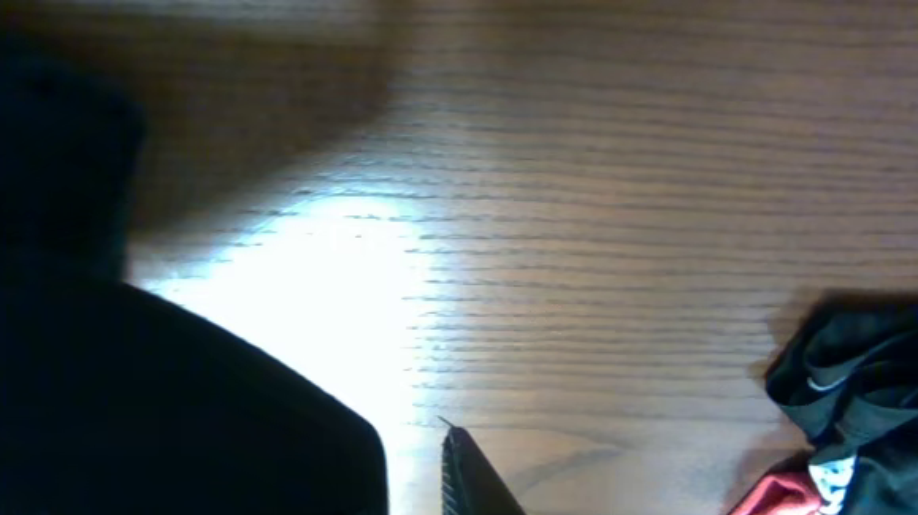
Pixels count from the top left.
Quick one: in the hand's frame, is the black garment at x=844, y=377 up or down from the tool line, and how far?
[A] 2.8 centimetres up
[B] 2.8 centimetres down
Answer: B
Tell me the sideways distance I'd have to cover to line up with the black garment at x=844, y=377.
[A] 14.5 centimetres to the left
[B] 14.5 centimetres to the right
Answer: B
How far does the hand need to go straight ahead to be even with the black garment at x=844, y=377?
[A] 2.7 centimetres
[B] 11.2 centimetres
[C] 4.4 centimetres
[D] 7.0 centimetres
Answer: D
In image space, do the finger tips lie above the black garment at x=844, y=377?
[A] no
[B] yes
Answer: A
